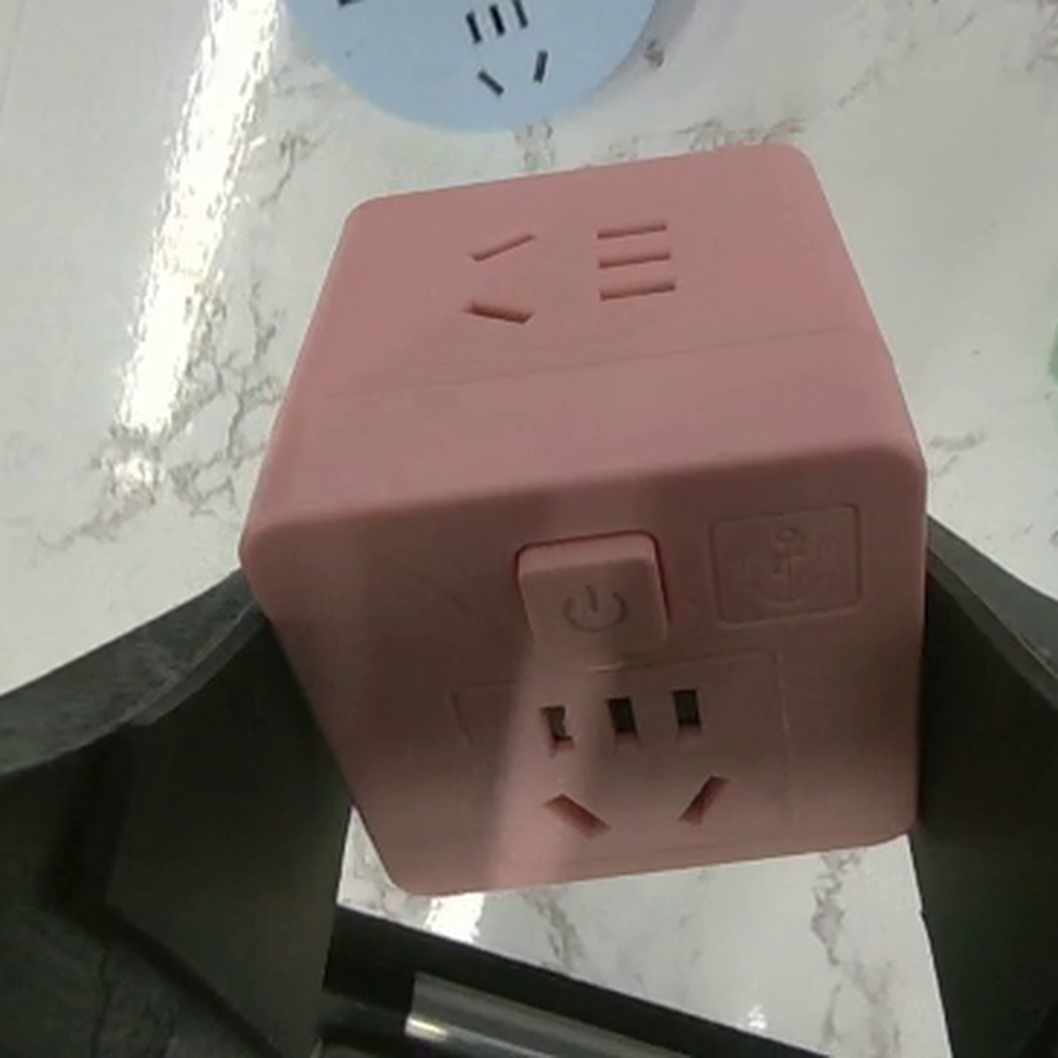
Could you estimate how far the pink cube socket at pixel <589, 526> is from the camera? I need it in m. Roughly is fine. 0.10 m
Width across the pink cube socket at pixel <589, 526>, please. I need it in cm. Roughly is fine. 6 cm
